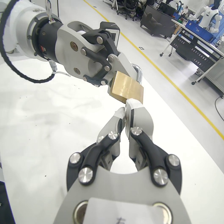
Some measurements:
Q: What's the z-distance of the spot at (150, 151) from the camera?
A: roughly 71 millimeters
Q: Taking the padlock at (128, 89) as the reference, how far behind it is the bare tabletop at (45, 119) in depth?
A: roughly 186 millimeters
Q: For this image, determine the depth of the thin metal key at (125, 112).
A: roughly 117 millimeters
